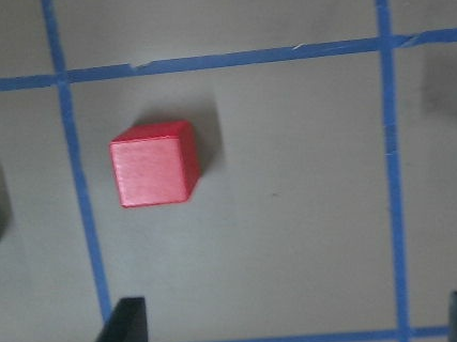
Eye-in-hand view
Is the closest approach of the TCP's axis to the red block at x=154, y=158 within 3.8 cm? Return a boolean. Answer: false
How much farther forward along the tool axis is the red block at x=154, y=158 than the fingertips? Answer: 178 mm
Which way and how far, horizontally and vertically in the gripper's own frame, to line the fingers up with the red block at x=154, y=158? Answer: left 83 mm and up 20 mm
